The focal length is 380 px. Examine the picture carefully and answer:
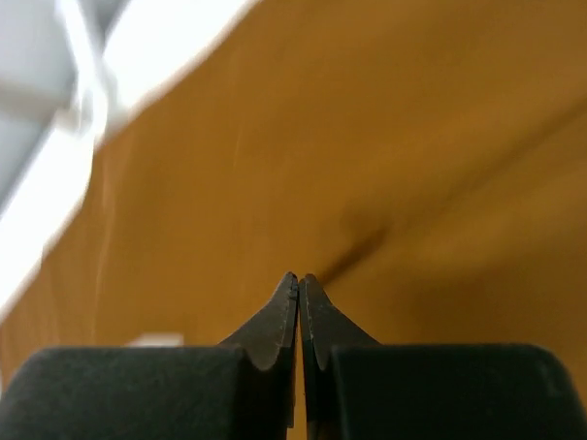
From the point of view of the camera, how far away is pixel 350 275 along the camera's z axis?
23.8 centimetres

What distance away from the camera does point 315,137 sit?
0.259 m

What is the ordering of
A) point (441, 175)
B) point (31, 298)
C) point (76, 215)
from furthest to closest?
point (31, 298) → point (76, 215) → point (441, 175)

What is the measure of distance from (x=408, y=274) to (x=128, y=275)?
289mm

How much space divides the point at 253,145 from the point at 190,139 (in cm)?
7.8

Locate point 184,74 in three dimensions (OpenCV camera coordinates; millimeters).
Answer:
(-101, -136, 356)

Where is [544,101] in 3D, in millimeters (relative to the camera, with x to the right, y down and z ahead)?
(120, -57, 178)

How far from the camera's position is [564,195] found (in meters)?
0.173

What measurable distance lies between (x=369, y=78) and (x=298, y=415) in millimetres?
200

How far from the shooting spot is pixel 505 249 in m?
0.187

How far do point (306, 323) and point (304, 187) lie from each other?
17.3 centimetres

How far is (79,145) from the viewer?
492 mm

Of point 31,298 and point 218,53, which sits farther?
point 31,298

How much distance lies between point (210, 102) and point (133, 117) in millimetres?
122

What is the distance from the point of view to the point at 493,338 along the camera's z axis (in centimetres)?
18.9

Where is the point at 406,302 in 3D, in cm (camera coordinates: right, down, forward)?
(6.5, 4.8, 21.7)

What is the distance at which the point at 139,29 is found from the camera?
1.357 ft

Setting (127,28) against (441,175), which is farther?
(127,28)

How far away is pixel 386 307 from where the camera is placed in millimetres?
224

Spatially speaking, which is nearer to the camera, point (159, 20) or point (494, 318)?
point (494, 318)

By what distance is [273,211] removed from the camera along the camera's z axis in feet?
0.909

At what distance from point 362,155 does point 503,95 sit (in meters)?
0.082

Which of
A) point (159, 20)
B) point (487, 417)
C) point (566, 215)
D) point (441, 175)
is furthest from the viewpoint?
point (159, 20)
